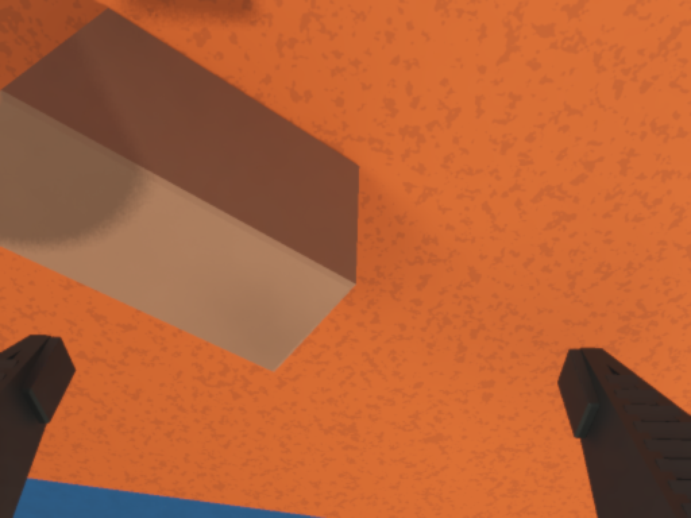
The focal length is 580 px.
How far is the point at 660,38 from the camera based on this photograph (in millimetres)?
203

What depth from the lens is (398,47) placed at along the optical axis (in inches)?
8.19

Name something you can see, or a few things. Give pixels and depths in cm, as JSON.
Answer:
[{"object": "block", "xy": [176, 192], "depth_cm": 15.8}]

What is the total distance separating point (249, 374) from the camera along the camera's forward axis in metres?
0.320

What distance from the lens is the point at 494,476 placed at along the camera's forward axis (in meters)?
0.374

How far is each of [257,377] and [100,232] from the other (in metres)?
0.172

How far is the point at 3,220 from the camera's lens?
165 mm

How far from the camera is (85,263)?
174 millimetres

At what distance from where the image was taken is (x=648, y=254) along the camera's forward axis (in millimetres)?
261

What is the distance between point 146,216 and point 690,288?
0.245 m

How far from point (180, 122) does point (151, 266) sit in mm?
46

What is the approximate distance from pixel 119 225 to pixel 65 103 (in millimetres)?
35

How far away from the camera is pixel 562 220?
251 mm

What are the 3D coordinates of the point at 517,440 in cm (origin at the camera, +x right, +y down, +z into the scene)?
(10.4, 11.0, 34.9)

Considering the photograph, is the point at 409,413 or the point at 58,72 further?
the point at 409,413

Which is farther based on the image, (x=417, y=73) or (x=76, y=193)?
(x=417, y=73)

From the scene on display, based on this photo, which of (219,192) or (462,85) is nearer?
(219,192)

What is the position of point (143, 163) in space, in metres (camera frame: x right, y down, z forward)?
(-0.054, -0.026, 0.156)
